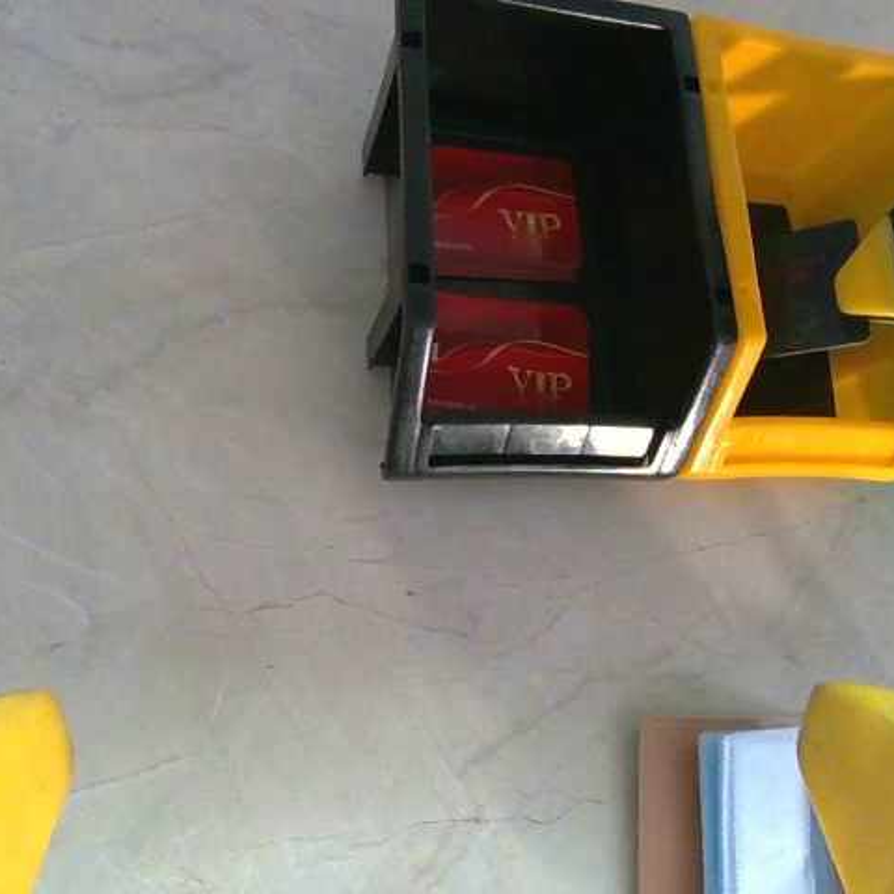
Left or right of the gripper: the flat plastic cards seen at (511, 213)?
Right.
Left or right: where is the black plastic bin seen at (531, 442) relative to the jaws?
Right.
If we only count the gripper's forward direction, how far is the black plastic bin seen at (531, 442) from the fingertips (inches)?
7.0in.
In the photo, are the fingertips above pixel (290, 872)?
Yes.
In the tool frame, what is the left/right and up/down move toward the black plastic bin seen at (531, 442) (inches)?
1.5in to the right / 1.7in down.
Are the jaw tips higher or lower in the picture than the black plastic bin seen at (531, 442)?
Lower.
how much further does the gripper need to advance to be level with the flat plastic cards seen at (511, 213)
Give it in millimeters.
274mm.
